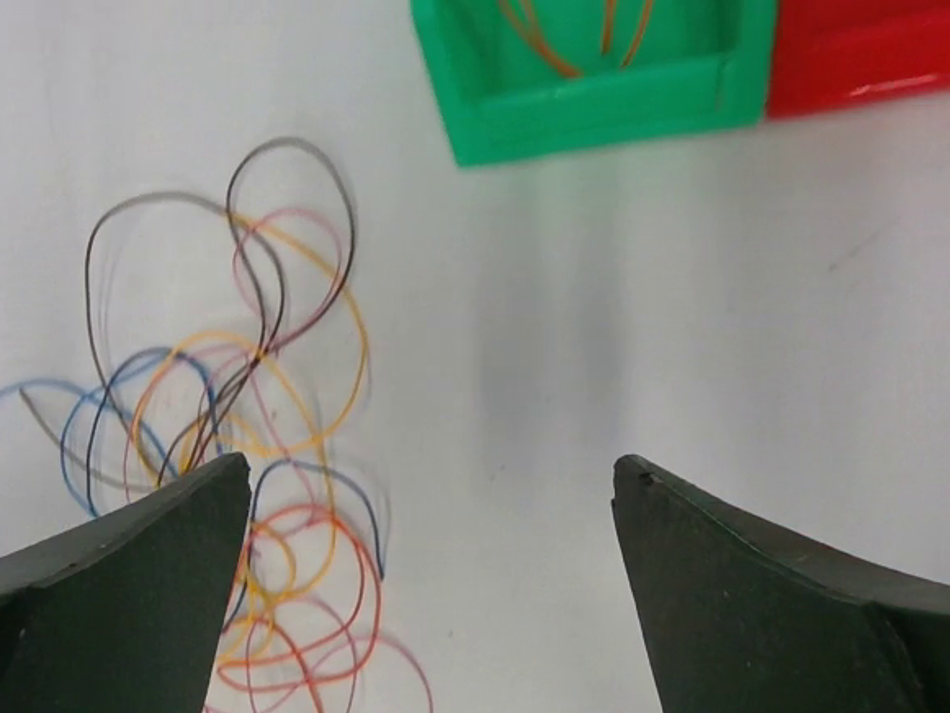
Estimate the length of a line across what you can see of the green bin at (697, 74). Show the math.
Actual size ≈ 12.2 cm
Edge pixels: (434, 82), (767, 82)
Size in the image = 767 - 434 = 333 px
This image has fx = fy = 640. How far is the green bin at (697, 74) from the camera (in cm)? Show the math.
Depth = focal length · actual size / size in the image = 640 · 12.2 / 333 = 23.4 cm
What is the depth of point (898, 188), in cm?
24.8
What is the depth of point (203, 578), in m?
0.12
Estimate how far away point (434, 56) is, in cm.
24.0
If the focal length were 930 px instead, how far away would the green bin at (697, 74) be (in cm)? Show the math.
Depth = focal length · actual size / size in the image = 930 · 12.2 / 333 = 34.1 cm
